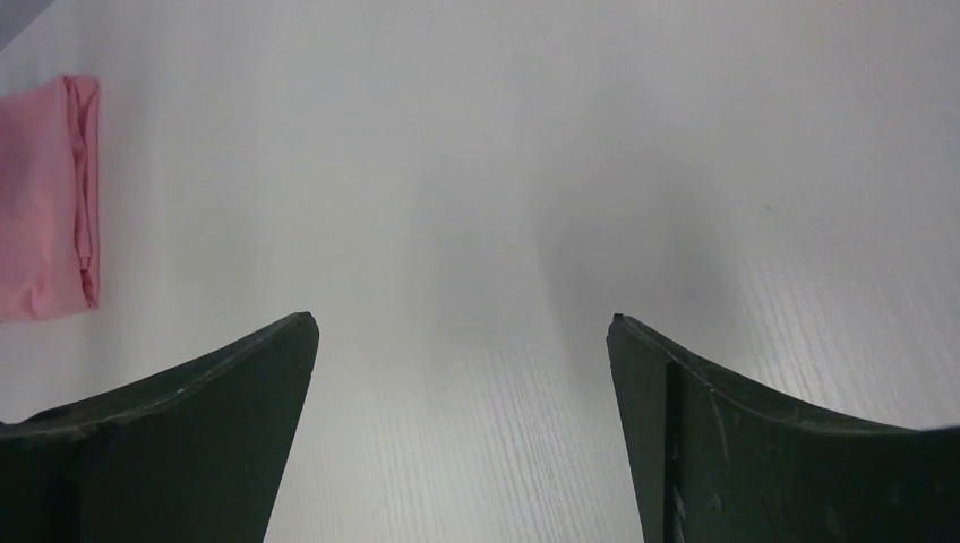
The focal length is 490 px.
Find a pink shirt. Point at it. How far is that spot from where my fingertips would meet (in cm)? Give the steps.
Where the fingertips would meet: at (455, 327), depth ~ 14.9 cm
Pink shirt: at (46, 192), depth ~ 45.7 cm
Forward = object depth - fingertip depth = 45.7 - 14.9 = 30.8 cm
Right of the fingertips ~ -40.1 cm
Down from the fingertips ~ -9.0 cm
Straight-line distance = sqrt(forward**2 + right**2 + down**2) = sqrt(30.8**2 + (-40.1)**2 + (-9.0)**2) = 51.4 cm
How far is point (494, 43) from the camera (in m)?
0.27
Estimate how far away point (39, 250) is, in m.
0.45
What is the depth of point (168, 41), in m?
0.40
